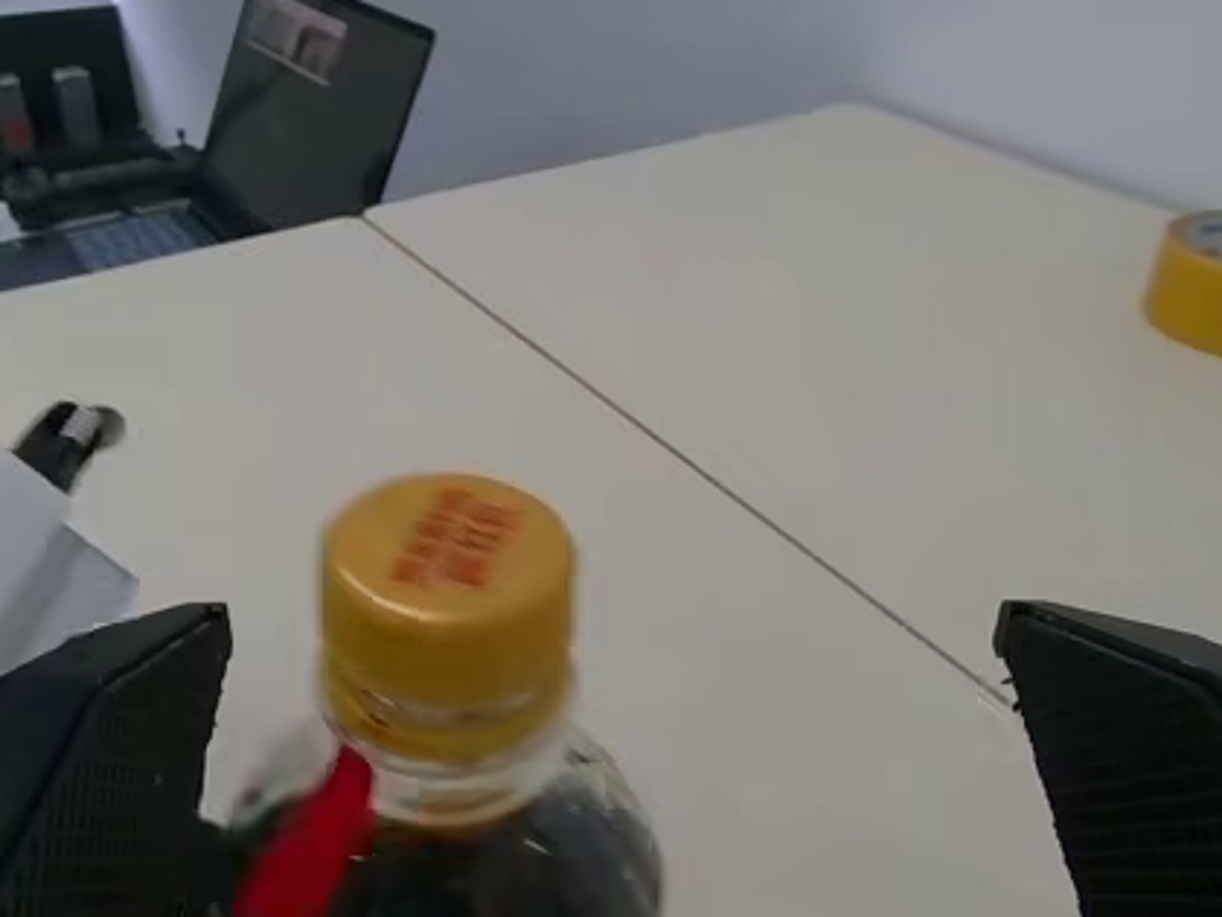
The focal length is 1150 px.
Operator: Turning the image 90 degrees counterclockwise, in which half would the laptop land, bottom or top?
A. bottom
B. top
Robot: A
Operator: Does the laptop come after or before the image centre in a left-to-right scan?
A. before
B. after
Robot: A
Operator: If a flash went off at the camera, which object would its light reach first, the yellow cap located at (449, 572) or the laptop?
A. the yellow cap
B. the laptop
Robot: A
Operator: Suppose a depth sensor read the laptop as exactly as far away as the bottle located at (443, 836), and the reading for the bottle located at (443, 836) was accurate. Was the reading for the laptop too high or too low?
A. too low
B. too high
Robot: A
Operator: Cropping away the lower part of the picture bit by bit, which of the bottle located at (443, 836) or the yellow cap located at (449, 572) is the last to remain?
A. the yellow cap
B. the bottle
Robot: A
